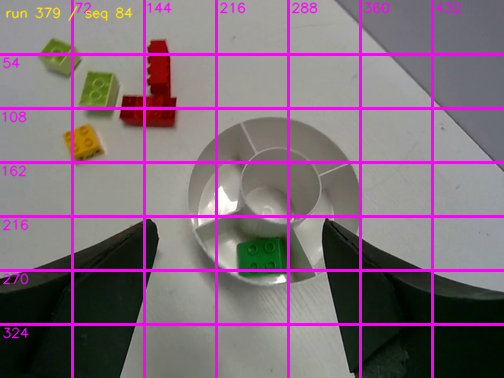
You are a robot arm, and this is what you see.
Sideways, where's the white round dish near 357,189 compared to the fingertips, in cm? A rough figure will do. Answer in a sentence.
The left/right displacement of the white round dish near 357,189 relative to the tool tip is 10 cm to the right.

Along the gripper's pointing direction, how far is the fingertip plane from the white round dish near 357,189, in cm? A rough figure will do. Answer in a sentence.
To be level with the white round dish near 357,189, the gripper must still advance 9 cm.

